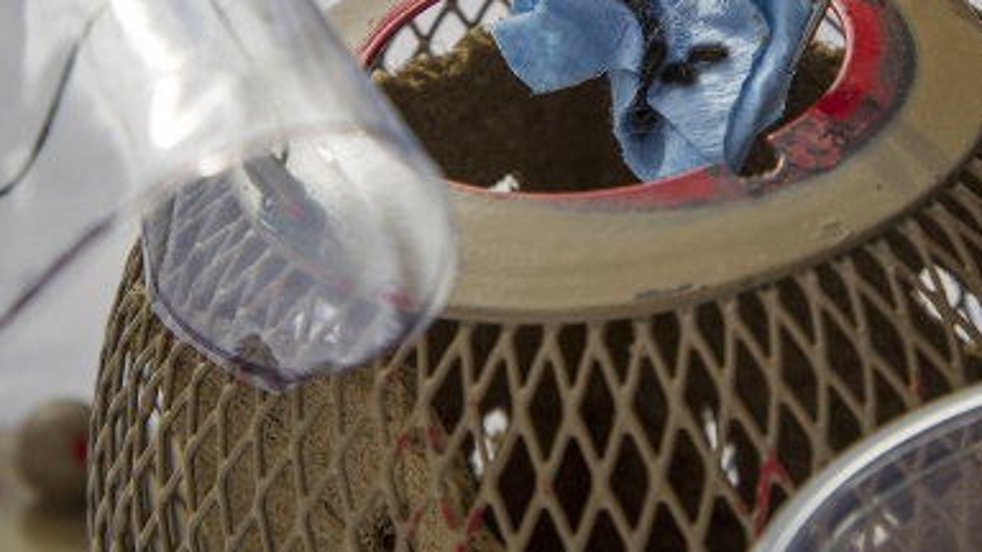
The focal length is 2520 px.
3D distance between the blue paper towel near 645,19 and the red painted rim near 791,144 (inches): 2.1
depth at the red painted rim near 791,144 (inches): 16.4
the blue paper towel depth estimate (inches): 18.1
